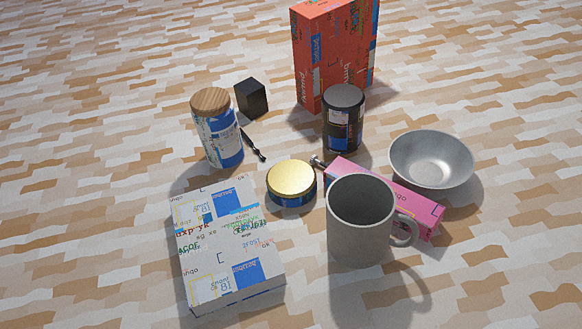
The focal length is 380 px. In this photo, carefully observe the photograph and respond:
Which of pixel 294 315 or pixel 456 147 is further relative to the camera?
pixel 456 147

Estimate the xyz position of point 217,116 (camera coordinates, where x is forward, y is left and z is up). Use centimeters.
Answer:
(61.5, 11.8, 7.8)

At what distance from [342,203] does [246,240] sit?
151 millimetres

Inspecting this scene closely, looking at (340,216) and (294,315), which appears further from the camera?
(340,216)

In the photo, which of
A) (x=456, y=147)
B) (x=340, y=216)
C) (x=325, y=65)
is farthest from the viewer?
(x=325, y=65)

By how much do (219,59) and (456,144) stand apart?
0.603m

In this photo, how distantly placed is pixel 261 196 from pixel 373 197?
195mm

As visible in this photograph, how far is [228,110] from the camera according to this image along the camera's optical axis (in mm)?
624

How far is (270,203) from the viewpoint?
2.104 ft

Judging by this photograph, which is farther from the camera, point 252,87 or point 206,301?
point 252,87

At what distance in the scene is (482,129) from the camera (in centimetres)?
71.9

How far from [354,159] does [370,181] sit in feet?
0.532

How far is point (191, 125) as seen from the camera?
2.609 ft

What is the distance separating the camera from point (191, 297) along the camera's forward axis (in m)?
0.504

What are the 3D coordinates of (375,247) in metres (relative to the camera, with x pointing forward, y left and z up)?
(0.512, -0.114, -0.112)

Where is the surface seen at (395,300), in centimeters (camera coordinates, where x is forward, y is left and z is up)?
(51.3, -14.1, -18.3)

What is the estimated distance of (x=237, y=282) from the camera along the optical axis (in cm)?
51.3

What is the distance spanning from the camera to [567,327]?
1.551ft

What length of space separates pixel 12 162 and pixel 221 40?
563 mm

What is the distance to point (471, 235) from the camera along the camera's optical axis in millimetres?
570

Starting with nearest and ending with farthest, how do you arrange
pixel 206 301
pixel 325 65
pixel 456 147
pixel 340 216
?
pixel 206 301
pixel 340 216
pixel 456 147
pixel 325 65

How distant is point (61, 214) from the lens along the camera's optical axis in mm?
661

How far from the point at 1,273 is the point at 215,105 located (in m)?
0.422
